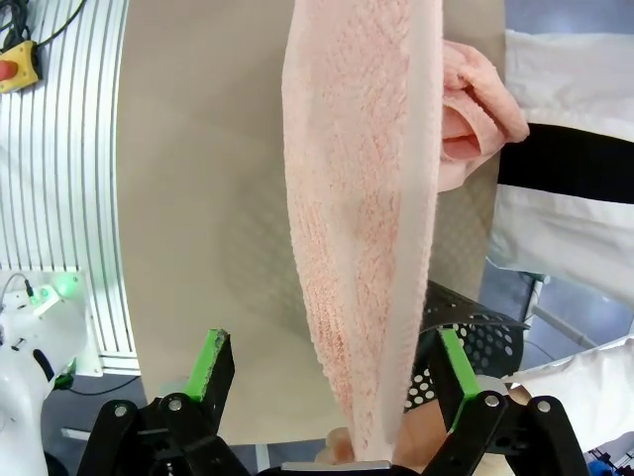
In camera coordinates, the spot at 83,276 has a depth of 58.4 centimetres.
Along the camera's viewing axis, the spot at 565,129 is 39.8 centimetres out.
Measured from the camera, the closer of the spot at 88,257 and the spot at 472,313 is the spot at 472,313.
The spot at 565,129 lies at a distance from the spot at 253,282 of about 50.2 centimetres.
The spot at 30,302 sits 51.9 centimetres from the camera.
Judging by eye, the spot at 253,282 is 51.6 centimetres from the camera.
The spot at 194,274 appears at a camera distance of 49.4 centimetres.
